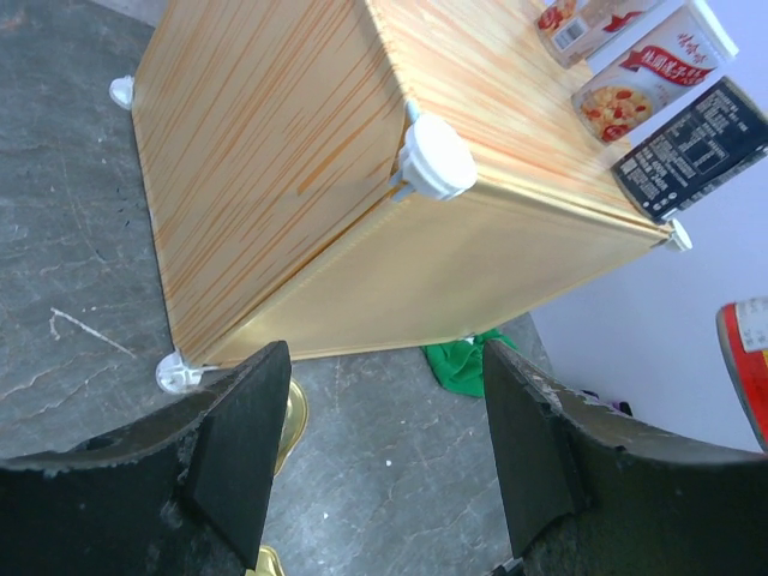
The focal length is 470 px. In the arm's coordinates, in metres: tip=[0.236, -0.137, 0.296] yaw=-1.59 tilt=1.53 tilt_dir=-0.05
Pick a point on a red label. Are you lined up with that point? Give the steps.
Red label: pixel (654, 59)
Going straight down, the gripper lands at: (117, 502)
Offset right in the picture ≈ 0.226 m
Offset up in the picture ≈ 0.324 m
Picture right, in the arm's axes = (cos(yaw), sin(yaw)) = (cos(-1.59), sin(-1.59)) = (-0.019, -1.000)
Picture up, in the arm's axes = (-sin(yaw), cos(yaw)) = (1.000, -0.019)
Move = offset right · picture right + offset up · picture up = 0.226 · (-0.019, -1.000) + 0.324 · (1.000, -0.019) = (0.320, -0.232) m
Goal = tip + move = (0.236, -0.137) + (0.320, -0.232) = (0.556, -0.369) m
Distance to move = √(0.320² + (-0.232)²) = 0.395 m
Lined up (within 0.02 m)? 0.395 ≥ 0.02, so no
